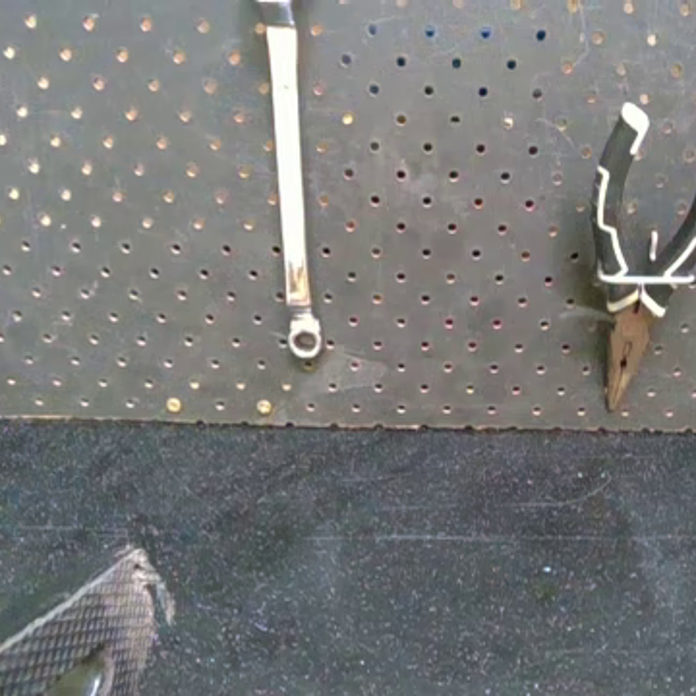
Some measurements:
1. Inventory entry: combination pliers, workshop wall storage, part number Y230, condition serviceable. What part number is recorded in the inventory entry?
The recorded part number is Y230.
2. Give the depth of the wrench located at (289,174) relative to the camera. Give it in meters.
It's about 0.310 m away.
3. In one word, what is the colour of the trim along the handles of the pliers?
White
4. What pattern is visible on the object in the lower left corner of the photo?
The object bears a fine crosshatched pattern of small diamond-like shapes.
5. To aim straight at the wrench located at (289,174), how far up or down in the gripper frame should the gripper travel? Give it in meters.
Just 0.013 m up.
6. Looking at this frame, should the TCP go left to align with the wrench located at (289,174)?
Yes
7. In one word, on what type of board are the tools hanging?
Pegboard
